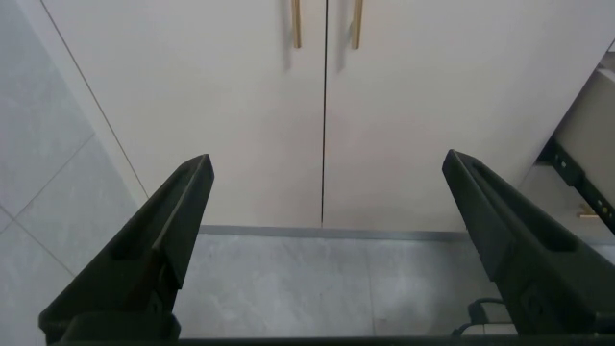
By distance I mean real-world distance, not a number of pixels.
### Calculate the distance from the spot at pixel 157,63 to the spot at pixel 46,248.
about 337 millimeters

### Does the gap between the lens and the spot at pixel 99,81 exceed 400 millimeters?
yes

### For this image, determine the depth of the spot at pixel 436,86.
about 474 millimeters

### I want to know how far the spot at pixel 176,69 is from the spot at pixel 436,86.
about 397 millimeters

